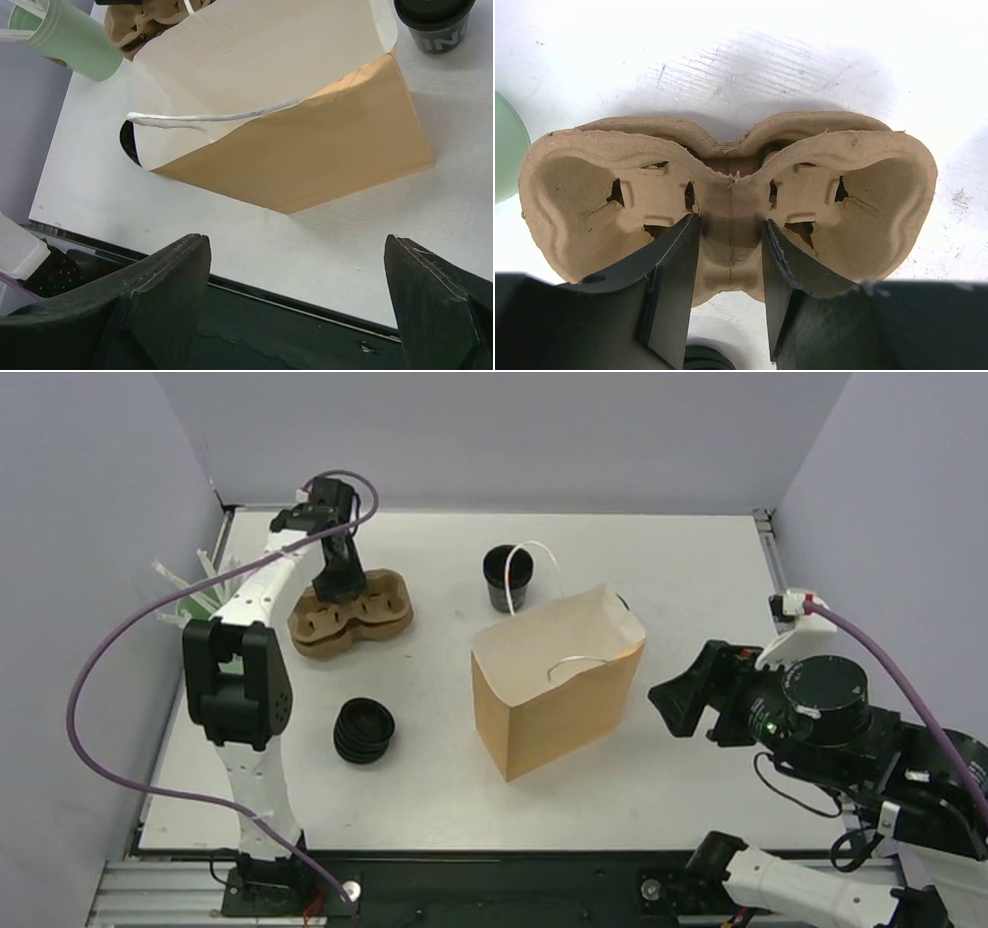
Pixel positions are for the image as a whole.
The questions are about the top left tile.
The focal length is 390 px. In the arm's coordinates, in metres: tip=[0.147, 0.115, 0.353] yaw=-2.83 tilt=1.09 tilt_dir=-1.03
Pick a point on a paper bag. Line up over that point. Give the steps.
Paper bag: pixel (309, 146)
Spot straight below the gripper: (407, 237)
Gap right in the image ≈ -0.052 m
Gap up in the image ≈ 0.073 m
Image right, in the arm's axes = (cos(yaw), sin(yaw)) = (cos(-2.83), sin(-2.83)) = (-0.952, -0.307)
Image up, in the arm's axes = (-sin(yaw), cos(yaw)) = (0.307, -0.952)
Move = gap right × image right + gap up × image up = -0.052 × (-0.952, -0.307) + 0.073 × (0.307, -0.952) = (0.072, -0.054) m
Goal = tip + move = (0.147, 0.115) + (0.072, -0.054) = (0.219, 0.061) m
Distance to move = √(0.072² + (-0.054)²) = 0.090 m
Lined up to begin with (within 0.02 m)? 0.090 ≥ 0.02, so no
